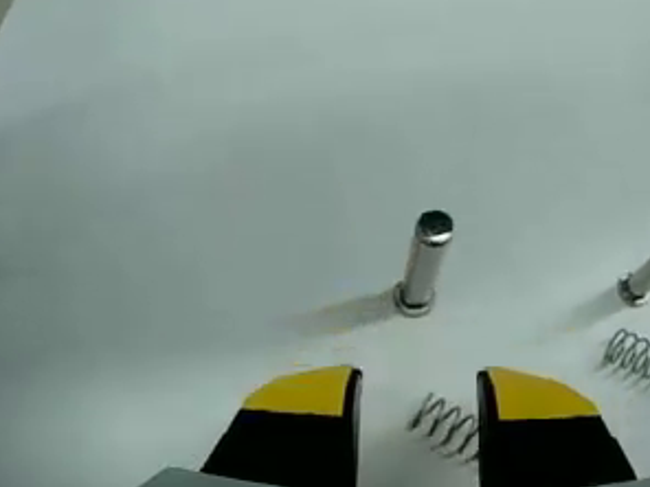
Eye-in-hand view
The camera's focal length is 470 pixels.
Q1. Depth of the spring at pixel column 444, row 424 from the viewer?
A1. 16.2 centimeters, roughly.

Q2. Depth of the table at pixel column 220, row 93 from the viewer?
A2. 25.4 centimeters, roughly.

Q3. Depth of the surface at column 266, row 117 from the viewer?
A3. 24.3 centimeters, roughly.

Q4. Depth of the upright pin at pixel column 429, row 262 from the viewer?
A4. 14.7 centimeters, roughly.

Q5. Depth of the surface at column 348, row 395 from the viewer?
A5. 9.4 centimeters, roughly.

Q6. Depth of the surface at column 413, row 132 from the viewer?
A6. 23.2 centimeters, roughly.

